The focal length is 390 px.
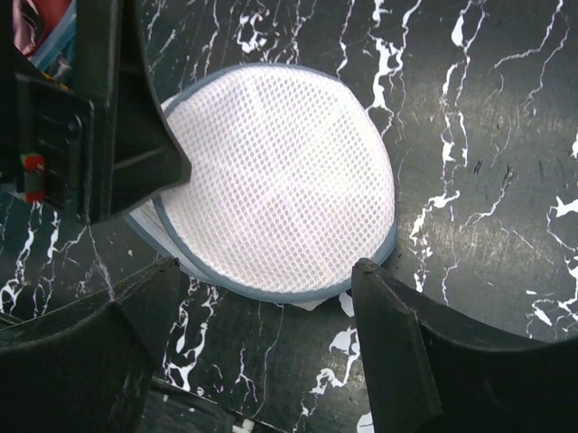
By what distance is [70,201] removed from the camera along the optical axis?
15.6 cm

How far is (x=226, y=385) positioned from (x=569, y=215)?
0.932 feet

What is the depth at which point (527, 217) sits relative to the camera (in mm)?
275

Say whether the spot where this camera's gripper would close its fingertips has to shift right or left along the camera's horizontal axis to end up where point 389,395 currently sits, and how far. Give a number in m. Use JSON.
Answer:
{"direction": "right", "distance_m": 0.036}

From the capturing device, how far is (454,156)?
0.976 feet

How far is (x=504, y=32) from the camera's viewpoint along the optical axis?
30.4 cm

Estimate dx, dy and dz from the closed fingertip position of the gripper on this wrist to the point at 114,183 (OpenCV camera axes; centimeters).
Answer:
(-6.9, -3.4, 2.7)

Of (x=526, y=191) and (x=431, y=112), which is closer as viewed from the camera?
(x=526, y=191)

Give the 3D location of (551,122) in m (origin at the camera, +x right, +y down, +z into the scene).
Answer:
(0.189, -0.068, 0.283)

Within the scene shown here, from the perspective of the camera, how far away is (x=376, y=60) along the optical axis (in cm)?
33.1

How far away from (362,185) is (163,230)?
0.132 metres

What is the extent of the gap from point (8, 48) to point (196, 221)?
12.0cm

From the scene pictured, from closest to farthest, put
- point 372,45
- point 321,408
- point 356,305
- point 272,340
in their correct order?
point 356,305 < point 321,408 < point 272,340 < point 372,45

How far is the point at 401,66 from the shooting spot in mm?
323

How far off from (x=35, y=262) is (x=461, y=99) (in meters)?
0.429

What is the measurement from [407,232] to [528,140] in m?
0.108

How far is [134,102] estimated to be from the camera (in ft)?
0.561

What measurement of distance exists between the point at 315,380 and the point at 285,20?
31.6 cm

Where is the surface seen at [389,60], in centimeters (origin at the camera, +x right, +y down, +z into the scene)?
(8.4, -13.0, 32.7)

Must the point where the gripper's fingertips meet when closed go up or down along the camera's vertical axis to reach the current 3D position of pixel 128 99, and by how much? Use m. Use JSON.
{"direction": "up", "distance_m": 0.070}

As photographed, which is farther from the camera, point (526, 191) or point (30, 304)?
point (30, 304)

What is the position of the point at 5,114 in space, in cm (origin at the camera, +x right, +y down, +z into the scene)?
(-10.7, -3.9, 14.5)

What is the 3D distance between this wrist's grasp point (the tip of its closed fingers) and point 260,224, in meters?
0.097

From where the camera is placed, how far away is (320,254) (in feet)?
0.816

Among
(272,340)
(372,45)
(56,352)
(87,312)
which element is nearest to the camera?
(56,352)

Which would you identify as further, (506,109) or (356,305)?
(506,109)

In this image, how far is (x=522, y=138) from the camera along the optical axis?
0.286 meters
